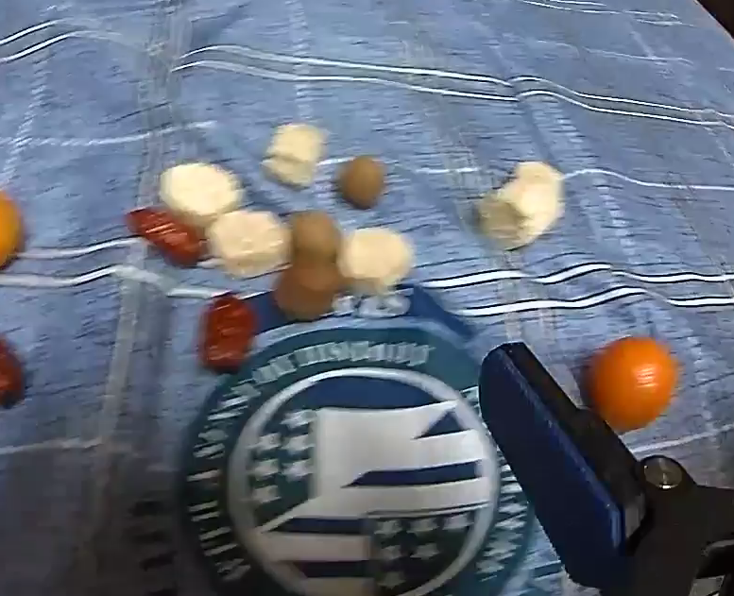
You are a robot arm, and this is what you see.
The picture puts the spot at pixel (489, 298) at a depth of 23.3 centimeters.
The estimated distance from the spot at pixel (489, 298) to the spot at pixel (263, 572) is 13.3 centimeters.
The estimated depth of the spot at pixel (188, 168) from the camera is 23.0 centimeters.
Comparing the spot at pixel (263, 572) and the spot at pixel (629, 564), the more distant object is the spot at pixel (263, 572).
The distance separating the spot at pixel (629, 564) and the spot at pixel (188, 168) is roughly 21.7 centimeters.
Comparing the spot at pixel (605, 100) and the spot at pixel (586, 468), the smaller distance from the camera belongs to the spot at pixel (586, 468).
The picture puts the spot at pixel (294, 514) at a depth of 17.5 centimeters.
